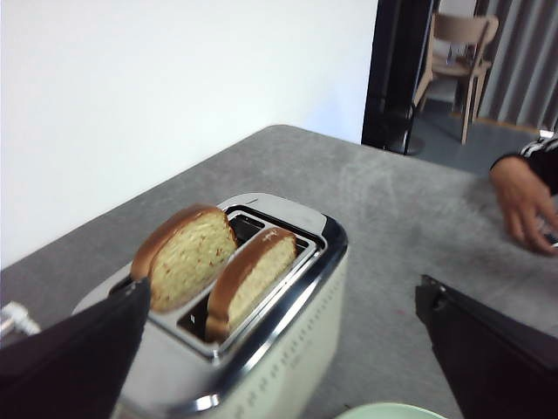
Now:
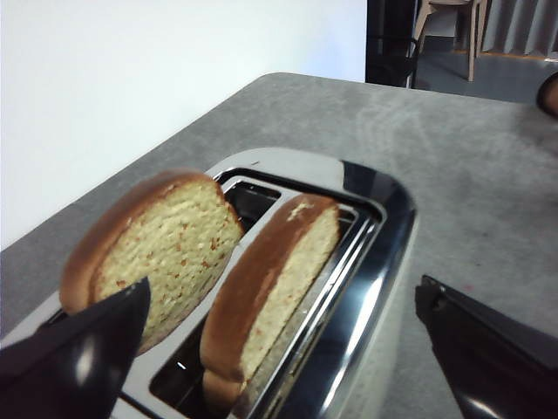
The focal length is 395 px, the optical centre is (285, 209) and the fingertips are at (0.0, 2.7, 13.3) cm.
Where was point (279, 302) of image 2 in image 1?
[252, 284]
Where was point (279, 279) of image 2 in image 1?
[253, 270]
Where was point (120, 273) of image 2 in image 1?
[166, 260]
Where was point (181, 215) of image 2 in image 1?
[202, 231]
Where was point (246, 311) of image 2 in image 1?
[234, 284]
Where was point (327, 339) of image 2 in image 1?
[276, 312]
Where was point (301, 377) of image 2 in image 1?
[258, 330]
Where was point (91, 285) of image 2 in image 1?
[151, 264]
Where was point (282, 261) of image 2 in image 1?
[256, 260]
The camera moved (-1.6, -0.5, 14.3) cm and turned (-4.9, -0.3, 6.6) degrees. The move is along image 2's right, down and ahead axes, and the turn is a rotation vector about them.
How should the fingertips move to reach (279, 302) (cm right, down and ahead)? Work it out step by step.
Same point in image 1: (252, 284)
Lens distortion: small
Without the rotation = (252, 284) rotated by (4.9, 0.3, -6.6) degrees = (261, 253)
Disparity in y = 253 - 302 = -49 px
Pixels from centre = 253 - 209 = 44 px
Depth = (focal length · move down - pixels from centre · move ahead) / disparity = (395 · (-0.5) - 44 · 14.3) / (-49) = (-197.5 - 629.2) / (-49) = -826.7 / (-49) = 16.9 cm
Right of the camera = (x - centre x) · depth / focal length = (279 - 285) · 16.9 / 395 = -0.3 cm
Down from the camera = (y - centre y) · depth / focal length = (302 - 209) · 16.9 / 395 = 4.0 cm
Offset = (right, down, depth) - fingertips = (-0.3, 4.0, 16.9) - (0.0, 2.7, 13.3) = (-0.3, 1.3, 3.6) cm
Would the fingertips close on that exact spot? no
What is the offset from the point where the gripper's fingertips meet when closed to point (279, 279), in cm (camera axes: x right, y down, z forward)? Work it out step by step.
Same point in image 1: (253, 270)
Lens distortion: small
Without the rotation = (253, 270) rotated by (4.9, 0.3, -6.6) degrees = (261, 239)
Disparity in y = 239 - 279 = -40 px
Pixels from centre = 239 - 209 = 30 px
Depth = (focal length · move down - pixels from centre · move ahead) / disparity = (395 · (-0.5) - 30 · 14.3) / (-40) = (-197.5 - 429) / (-40) = -626.5 / (-40) = 15.7 cm
Right of the camera = (x - centre x) · depth / focal length = (279 - 285) · 15.7 / 395 = -0.2 cm
Down from the camera = (y - centre y) · depth / focal length = (279 - 209) · 15.7 / 395 = 2.8 cm
Offset = (right, down, depth) - fingertips = (-0.2, 2.8, 15.7) - (0.0, 2.7, 13.3) = (-0.2, 0.1, 2.4) cm
Would the fingertips close on that exact spot? no
